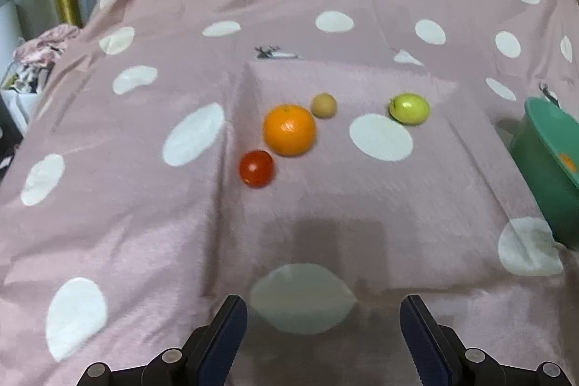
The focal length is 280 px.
[request] The green fruit near column 410, row 109 should sit in the middle of the final image. Trimming is not allowed, only adding canvas: which side, right or left?
[reply] right
[request] If this photo were rotated a quarter turn counterclockwise, would the red tomato near column 257, row 165 end up above or below the green fruit near column 410, row 109?
[reply] below
